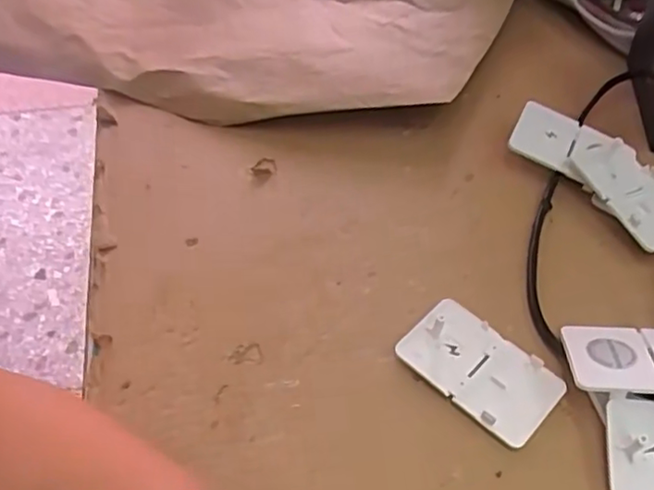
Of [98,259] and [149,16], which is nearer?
[98,259]

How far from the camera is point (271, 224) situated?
419 mm

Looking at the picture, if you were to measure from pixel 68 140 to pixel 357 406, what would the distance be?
1543 millimetres

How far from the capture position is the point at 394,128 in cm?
47.7

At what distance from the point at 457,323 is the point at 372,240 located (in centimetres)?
8.6

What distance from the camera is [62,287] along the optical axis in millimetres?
1374

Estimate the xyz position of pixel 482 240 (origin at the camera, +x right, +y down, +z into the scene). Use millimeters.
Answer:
(102, -2, 411)

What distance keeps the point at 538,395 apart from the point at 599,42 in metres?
0.360

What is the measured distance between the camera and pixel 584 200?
1.434 ft

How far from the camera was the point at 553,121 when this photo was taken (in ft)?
1.494

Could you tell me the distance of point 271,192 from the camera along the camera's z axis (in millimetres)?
439

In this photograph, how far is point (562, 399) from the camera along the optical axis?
13.03 inches

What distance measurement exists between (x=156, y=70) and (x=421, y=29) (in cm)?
22.0

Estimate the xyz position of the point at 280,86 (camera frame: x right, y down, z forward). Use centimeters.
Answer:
(-3.5, -11.9, 49.2)

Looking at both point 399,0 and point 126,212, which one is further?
point 399,0

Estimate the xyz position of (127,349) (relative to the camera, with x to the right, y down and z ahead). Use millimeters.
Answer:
(-114, 61, 352)

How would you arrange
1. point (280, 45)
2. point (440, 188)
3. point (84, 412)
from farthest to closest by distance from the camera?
1. point (280, 45)
2. point (440, 188)
3. point (84, 412)

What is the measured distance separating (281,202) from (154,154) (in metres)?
0.107

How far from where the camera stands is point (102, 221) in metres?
0.418

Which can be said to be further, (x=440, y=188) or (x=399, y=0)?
(x=399, y=0)

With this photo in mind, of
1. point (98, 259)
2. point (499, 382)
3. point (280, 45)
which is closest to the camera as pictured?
point (499, 382)

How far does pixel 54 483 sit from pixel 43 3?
482 millimetres

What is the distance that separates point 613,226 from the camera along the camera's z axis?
420mm
